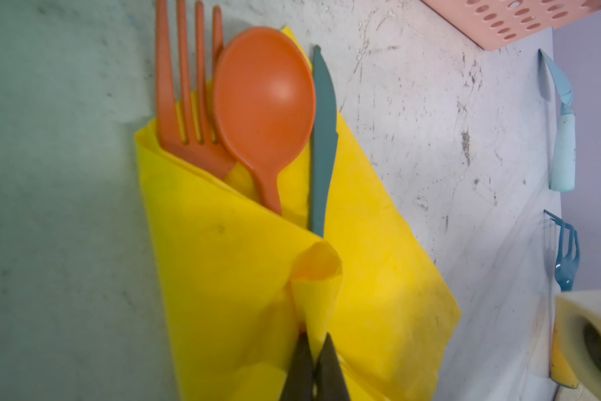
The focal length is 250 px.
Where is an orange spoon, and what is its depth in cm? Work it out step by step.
Location: (263, 78)
Opposite edges: (214, 116), (312, 124)
Size in pixels = √((312 − 214)² + (124 − 116)²) = 98 px
Physical size ≈ 3.9 cm
Distance = focal length × physical size ÷ size in pixels = 250 × 3.9 ÷ 98 = 9.9 cm
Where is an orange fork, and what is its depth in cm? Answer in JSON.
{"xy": [195, 148], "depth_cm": 8.2}
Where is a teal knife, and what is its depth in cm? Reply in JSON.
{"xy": [324, 139], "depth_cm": 11.4}
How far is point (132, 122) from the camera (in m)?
0.074
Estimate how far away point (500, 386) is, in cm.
23.1
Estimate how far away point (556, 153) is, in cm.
35.3
